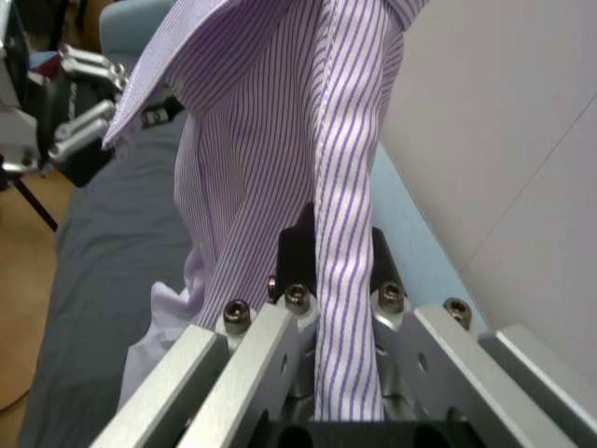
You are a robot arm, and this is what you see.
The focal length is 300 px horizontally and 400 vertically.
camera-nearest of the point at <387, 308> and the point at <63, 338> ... the point at <387, 308>
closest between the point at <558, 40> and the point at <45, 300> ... the point at <558, 40>
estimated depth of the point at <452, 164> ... 54.5 cm
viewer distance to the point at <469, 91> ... 50.6 cm
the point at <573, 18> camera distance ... 37.3 cm
